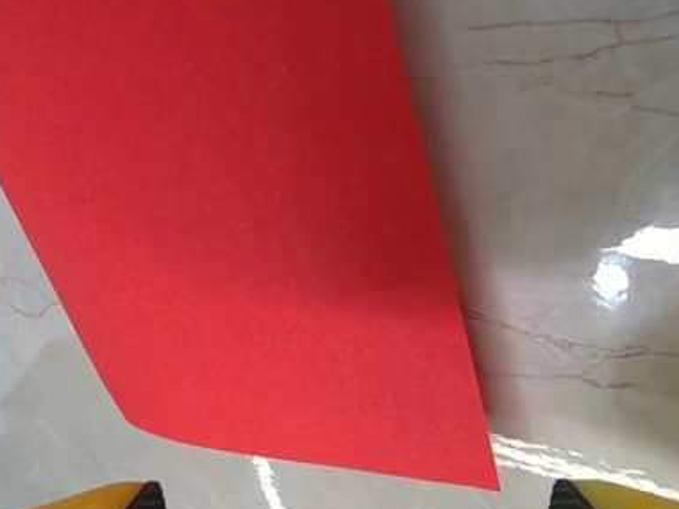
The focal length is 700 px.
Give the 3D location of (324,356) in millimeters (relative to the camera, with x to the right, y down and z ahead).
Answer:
(-3, 18, 123)

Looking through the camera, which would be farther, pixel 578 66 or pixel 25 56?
pixel 25 56

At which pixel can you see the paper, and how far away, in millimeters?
(195, 141), 114 millimeters

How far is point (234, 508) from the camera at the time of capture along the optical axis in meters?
0.17

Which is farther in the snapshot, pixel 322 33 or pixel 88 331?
pixel 88 331

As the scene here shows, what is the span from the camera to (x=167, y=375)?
15.5cm

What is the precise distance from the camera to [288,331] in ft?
0.41

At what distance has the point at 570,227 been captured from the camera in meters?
0.09

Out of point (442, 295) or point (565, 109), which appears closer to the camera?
point (565, 109)

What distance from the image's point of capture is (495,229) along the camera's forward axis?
0.318ft

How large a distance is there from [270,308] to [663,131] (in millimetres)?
71

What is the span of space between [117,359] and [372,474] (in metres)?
0.07

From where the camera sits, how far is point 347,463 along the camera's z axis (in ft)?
0.45

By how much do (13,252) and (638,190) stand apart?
149 mm

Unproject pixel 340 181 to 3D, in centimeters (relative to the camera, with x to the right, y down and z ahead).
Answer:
(0.0, -1.1, 10.2)

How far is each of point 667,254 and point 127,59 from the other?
0.09m

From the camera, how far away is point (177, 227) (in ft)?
0.42

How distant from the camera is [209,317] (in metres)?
0.14
